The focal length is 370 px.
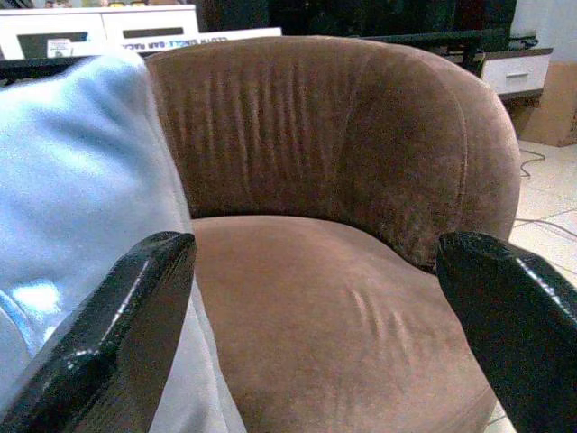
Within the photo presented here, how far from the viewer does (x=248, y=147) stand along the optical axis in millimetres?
749

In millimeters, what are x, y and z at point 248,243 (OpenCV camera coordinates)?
(-63, 51, 625)

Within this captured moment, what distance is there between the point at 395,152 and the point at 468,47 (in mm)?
816

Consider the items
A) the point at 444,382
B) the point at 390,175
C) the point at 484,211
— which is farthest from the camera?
the point at 390,175

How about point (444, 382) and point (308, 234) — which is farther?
point (308, 234)

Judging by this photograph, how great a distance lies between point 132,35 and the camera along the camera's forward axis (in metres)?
1.46

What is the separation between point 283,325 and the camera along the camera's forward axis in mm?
428

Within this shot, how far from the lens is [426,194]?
52.5cm

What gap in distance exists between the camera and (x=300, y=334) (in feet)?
1.36

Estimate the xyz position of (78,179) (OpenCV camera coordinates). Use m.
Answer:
(-0.079, -0.013, 0.141)

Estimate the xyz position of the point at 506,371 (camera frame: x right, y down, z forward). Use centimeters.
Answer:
(4.7, 3.3, 7.7)

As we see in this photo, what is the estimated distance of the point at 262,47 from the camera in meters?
0.78

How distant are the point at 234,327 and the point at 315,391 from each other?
0.386 feet

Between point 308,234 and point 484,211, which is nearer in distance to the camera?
point 484,211

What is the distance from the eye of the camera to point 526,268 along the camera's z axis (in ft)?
0.24

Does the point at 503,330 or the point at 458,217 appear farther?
the point at 458,217

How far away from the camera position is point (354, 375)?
37.5 centimetres

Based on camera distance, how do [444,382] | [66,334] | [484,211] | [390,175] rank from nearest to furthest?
[66,334] → [444,382] → [484,211] → [390,175]

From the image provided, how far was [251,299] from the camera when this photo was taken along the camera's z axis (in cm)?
46.8

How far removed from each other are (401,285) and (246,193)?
0.38m

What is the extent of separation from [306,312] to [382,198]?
0.874 ft

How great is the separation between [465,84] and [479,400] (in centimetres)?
42.5

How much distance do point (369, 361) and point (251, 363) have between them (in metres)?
0.12
